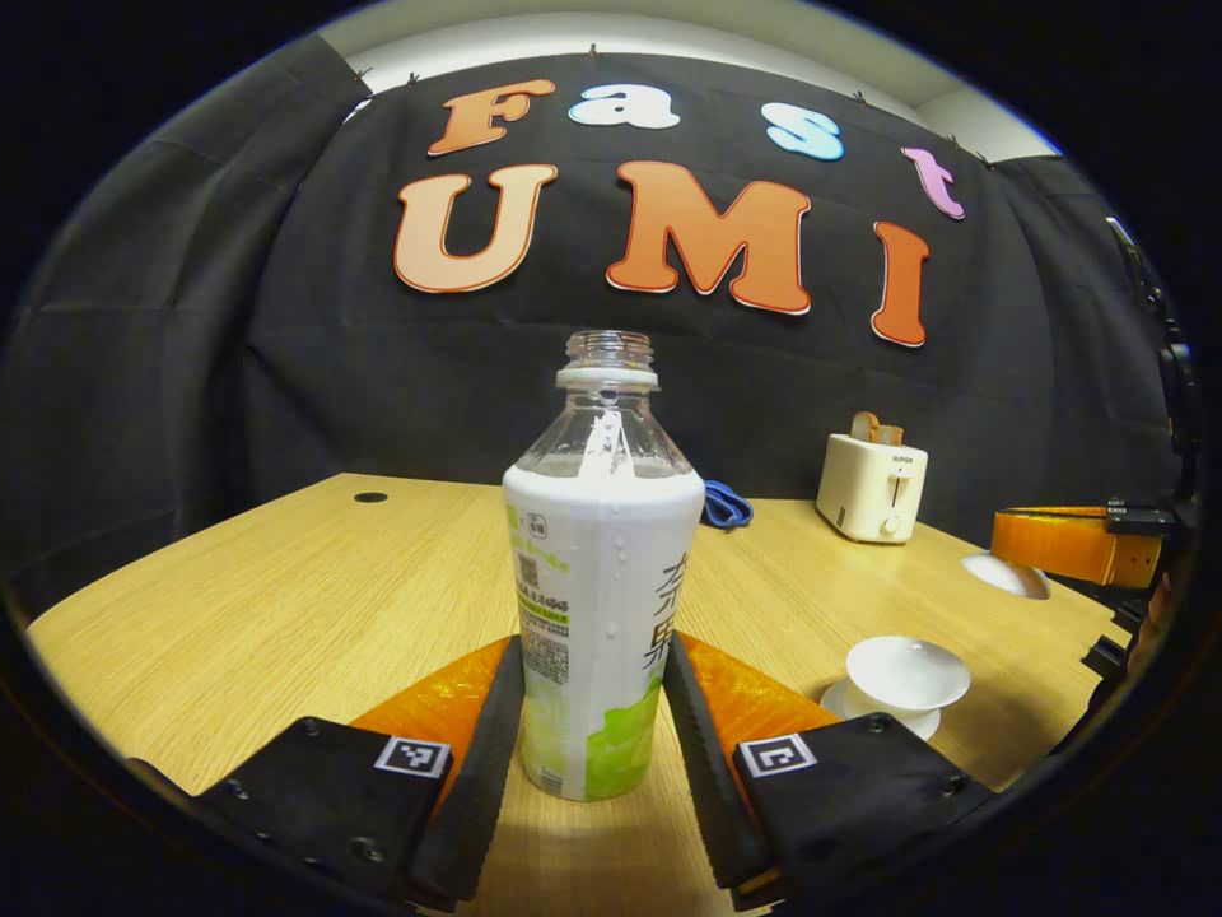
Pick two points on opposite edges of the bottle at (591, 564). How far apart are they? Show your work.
True size ≈ 4.5 cm
Endpoints: (515, 570), (688, 558)
Size in the image = √((688 - 515)² + (570 - 558)²) = 173 px
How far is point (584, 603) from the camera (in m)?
0.095
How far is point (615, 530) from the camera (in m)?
0.089
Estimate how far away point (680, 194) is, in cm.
52.0
